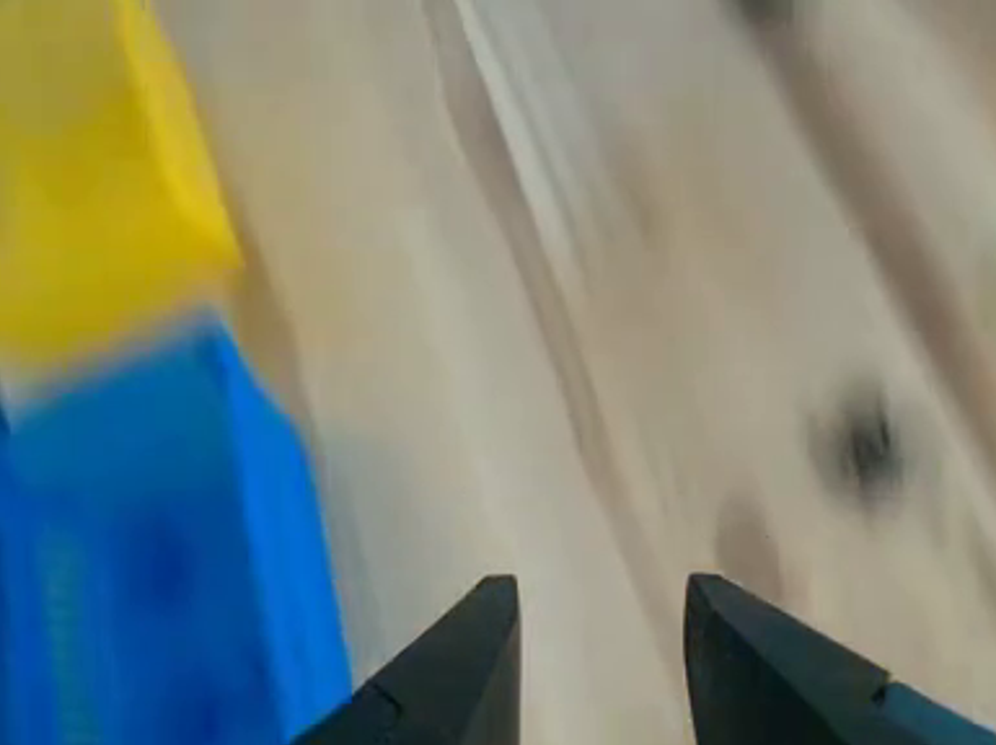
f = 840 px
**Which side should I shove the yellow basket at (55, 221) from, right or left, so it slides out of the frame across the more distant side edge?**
Left.

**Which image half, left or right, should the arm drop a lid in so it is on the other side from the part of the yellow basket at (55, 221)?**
Right.

